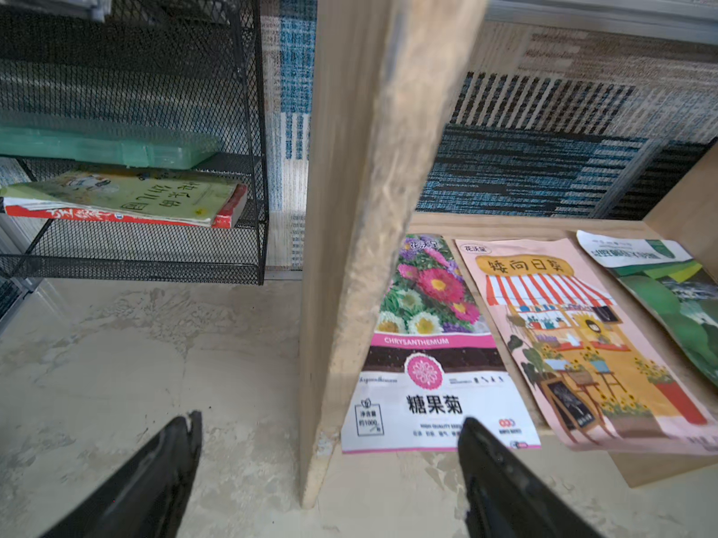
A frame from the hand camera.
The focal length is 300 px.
> Looking at the image, how far left or right of the fingertips is the chrysanthemum bag at pixel column 431, row 355 (meters)? Use a full sentence.
The lateral move that lines the hand up with the chrysanthemum bag at pixel column 431, row 355 is 0.069 m to the right.
> How far would the fingers have to move in a straight line to touch the pink sunflower-shop bag at pixel column 582, row 344 (meters)? Use a full sentence.
The straight-line distance between the gripper tips and the pink sunflower-shop bag at pixel column 582, row 344 is 0.214 m.
> What advance is still needed to bring the fingertips level with the chrysanthemum bag at pixel column 431, row 355 (meters)? Use a full sentence.
Counting only the direction the gripper points, the chrysanthemum bag at pixel column 431, row 355 is ahead of the jaw tips by 0.089 m.
